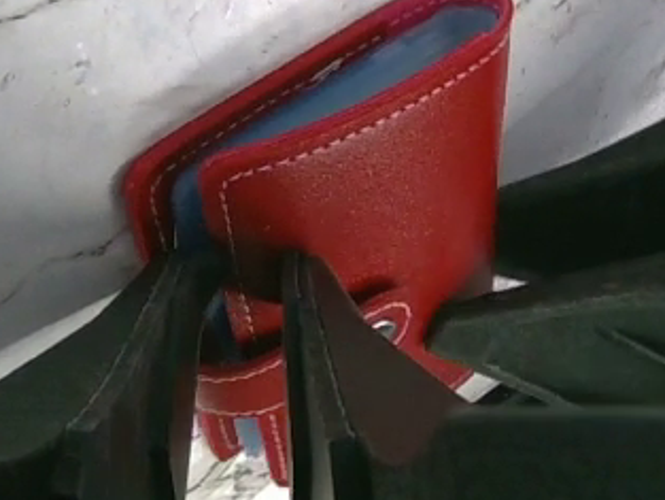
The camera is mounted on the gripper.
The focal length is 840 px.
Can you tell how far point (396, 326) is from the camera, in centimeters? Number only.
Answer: 17.7
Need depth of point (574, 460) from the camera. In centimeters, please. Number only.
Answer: 3.4
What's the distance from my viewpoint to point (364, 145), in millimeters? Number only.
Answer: 140
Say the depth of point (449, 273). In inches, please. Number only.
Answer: 7.1
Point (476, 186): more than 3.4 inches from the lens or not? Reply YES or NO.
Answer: YES
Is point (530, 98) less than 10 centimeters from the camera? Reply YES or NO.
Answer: NO
